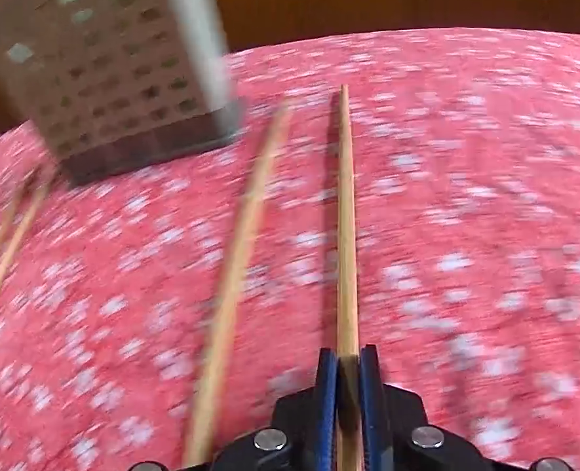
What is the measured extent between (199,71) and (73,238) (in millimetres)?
119

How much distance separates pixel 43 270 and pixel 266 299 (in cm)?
14.5

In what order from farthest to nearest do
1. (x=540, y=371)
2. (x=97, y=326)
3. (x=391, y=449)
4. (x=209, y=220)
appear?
1. (x=209, y=220)
2. (x=97, y=326)
3. (x=540, y=371)
4. (x=391, y=449)

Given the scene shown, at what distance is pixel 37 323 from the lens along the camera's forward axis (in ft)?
0.59

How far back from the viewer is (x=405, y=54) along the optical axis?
277 millimetres

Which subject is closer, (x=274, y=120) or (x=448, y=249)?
(x=448, y=249)

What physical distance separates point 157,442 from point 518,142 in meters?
0.22

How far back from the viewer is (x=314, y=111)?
0.24 metres

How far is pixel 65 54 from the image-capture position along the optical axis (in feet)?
0.60

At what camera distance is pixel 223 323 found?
15.0 centimetres

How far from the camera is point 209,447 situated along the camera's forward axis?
0.12 m

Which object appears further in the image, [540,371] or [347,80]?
[347,80]

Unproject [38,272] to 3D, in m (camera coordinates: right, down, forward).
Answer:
(-0.150, 0.019, 0.206)

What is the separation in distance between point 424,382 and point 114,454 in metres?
0.12

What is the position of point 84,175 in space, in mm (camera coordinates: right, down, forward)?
(-141, -42, 250)

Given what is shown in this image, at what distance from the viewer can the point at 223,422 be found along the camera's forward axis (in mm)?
126

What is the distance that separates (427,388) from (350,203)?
0.09 metres

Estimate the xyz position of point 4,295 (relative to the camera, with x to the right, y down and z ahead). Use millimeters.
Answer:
(-177, 33, 201)

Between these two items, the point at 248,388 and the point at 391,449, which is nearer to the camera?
the point at 391,449

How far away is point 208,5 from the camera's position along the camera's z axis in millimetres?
207

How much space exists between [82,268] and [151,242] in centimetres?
4.4

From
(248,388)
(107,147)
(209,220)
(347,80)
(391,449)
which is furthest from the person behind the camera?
(347,80)

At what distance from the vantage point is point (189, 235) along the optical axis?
0.19 m
